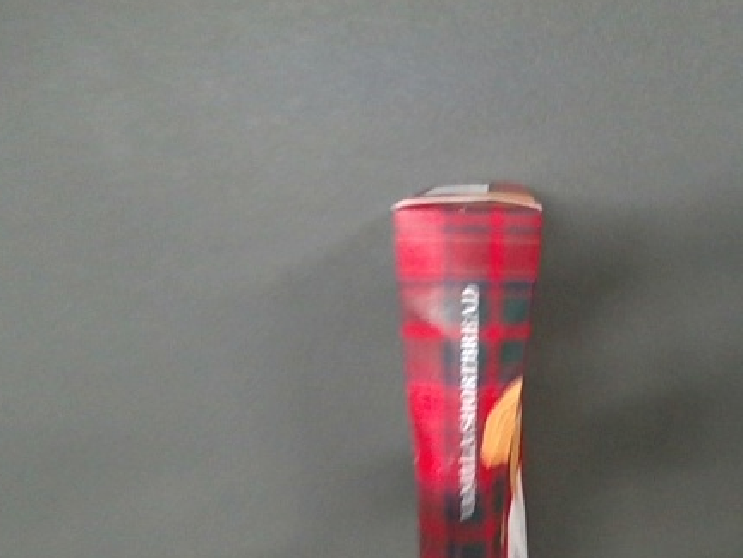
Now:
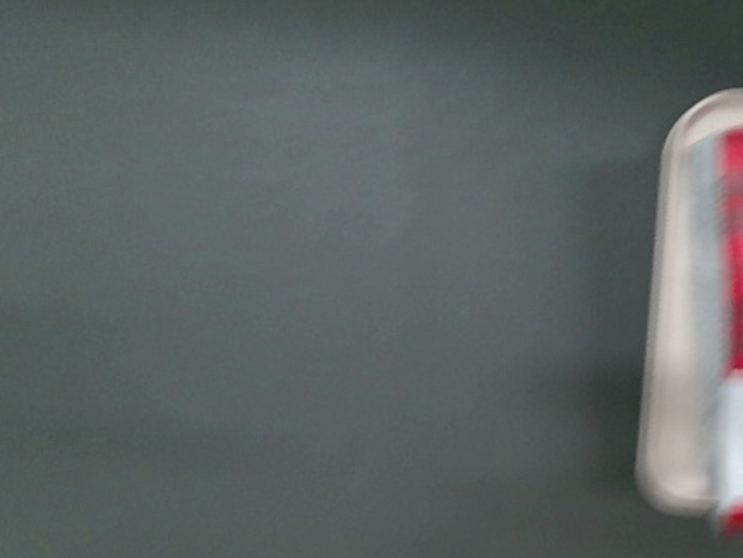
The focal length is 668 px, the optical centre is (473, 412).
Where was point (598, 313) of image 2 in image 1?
out of view
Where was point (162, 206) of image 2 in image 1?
[253, 49]
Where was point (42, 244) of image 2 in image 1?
[88, 200]
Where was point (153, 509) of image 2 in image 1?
[402, 537]
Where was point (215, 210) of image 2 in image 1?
[342, 16]
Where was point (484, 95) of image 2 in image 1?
out of view
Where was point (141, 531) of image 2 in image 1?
out of view
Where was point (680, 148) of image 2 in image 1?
out of view
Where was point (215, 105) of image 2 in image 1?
out of view
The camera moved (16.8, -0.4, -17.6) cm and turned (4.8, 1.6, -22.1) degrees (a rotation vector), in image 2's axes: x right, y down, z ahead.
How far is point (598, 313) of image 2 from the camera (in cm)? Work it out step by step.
Same point in image 1: out of view, so can't triangulate
Depth by eye ≈ 43.4 cm
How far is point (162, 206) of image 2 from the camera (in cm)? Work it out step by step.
Same point in image 1: (253, 49)
Lens distortion: small
With the camera's turn undone = (253, 49) rotated by (-4.8, -1.6, 22.1) degrees = (380, 59)
Shift in x = 380 - 162 = 218 px
Pixels from centre = 380 - 473 = -93 px
Depth = (focal length · move right - pixels from centre · move ahead) / shift = (668 · 16.8 - (-93) · (-17.6)) / 218 = (11222.4 - 1636.8) / 218 = 9585.6 / 218 = 44.0 cm
